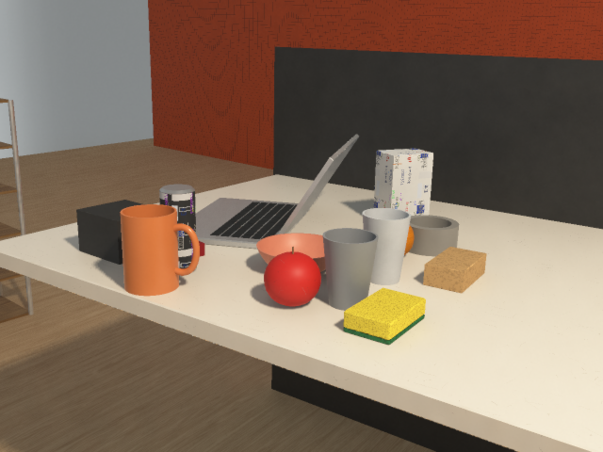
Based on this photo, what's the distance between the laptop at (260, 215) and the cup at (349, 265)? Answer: 487 millimetres
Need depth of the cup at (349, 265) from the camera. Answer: That's 883 millimetres.
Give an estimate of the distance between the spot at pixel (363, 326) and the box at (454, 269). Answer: 224 millimetres or so.
